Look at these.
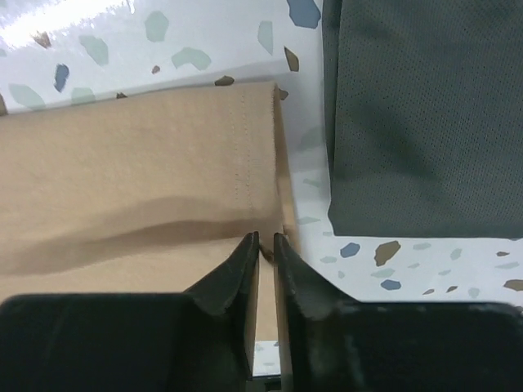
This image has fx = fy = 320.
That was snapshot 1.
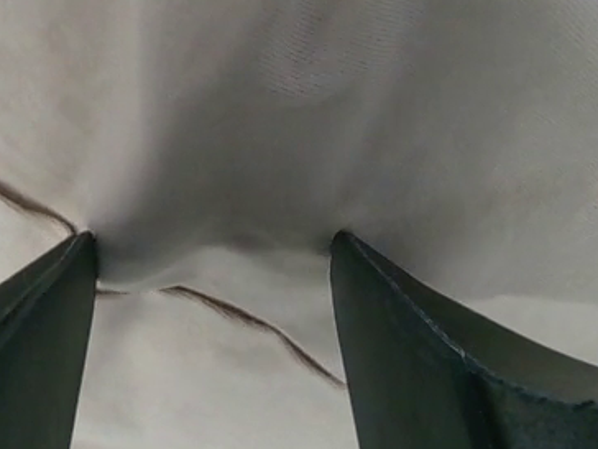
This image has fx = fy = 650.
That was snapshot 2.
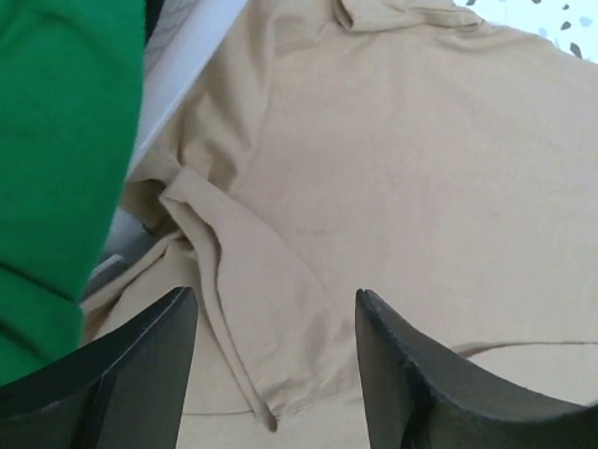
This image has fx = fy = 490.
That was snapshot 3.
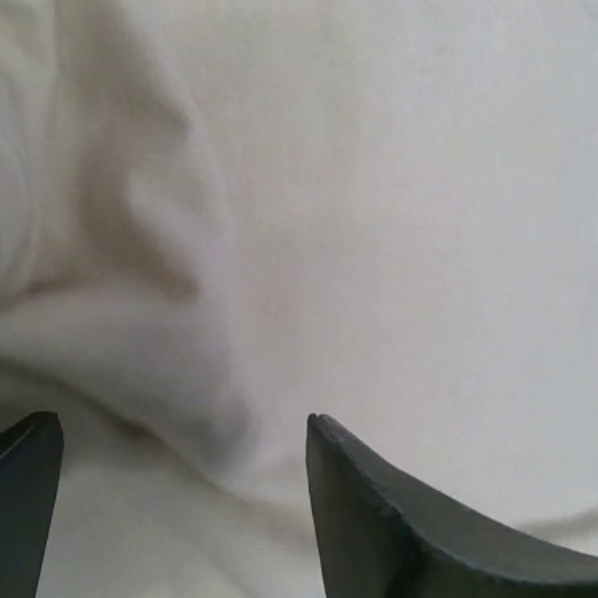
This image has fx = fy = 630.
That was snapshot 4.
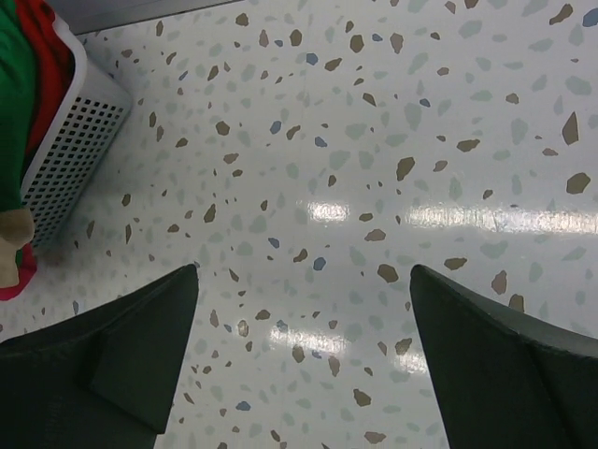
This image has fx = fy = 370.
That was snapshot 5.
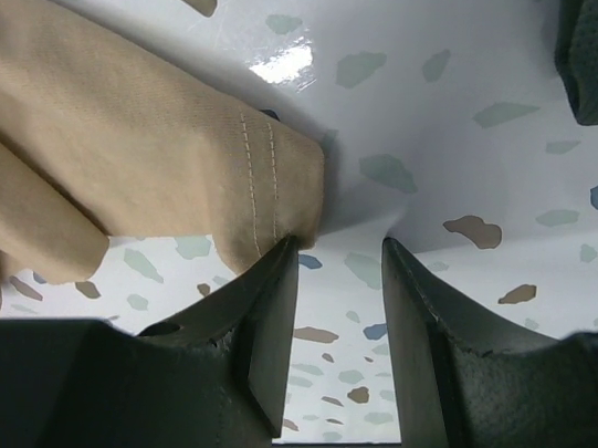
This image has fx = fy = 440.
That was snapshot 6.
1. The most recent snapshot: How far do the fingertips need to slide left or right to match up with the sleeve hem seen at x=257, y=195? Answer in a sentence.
It comes to 2.5 cm to the left.
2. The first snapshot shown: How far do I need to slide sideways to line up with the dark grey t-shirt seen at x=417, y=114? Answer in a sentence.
It's 6.6 cm to the right.
